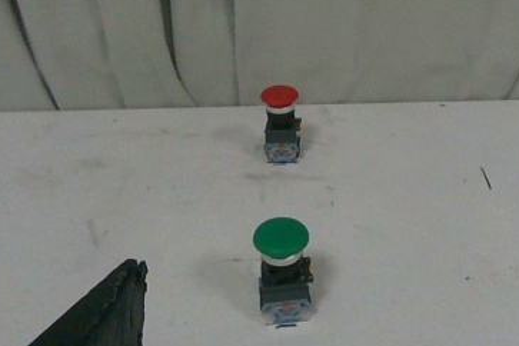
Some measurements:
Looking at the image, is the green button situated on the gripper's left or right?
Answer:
Left
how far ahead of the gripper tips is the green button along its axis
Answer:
About 221 millimetres
